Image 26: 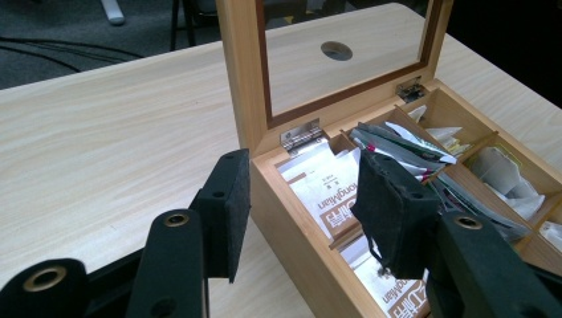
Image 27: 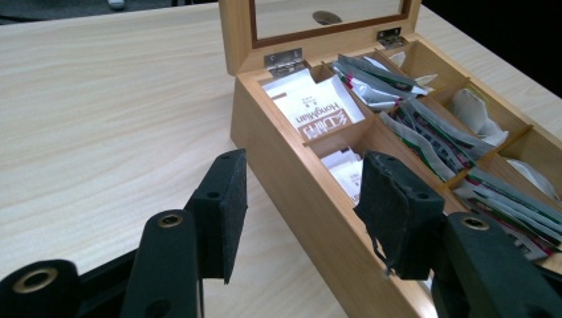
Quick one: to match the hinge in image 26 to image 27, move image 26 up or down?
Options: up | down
up
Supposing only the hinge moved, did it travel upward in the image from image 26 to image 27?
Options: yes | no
yes
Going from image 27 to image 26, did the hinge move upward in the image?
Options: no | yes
no
